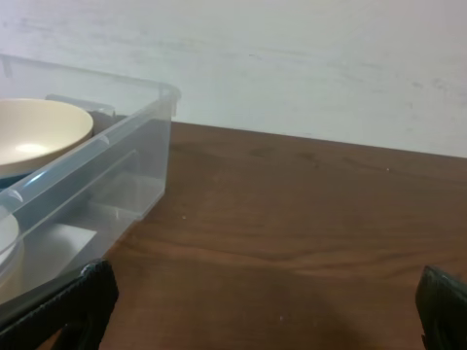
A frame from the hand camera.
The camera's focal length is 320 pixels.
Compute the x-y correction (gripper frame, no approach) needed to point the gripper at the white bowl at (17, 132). Left 300 mm, down 41 mm.
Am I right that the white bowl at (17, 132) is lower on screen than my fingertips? No.
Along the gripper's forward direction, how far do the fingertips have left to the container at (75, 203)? 136 mm.
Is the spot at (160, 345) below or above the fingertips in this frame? Below.
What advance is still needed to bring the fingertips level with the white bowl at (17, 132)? 293 mm.
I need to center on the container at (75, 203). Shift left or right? Left.
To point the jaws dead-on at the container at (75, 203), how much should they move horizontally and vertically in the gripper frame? Left 143 mm, down 49 mm.
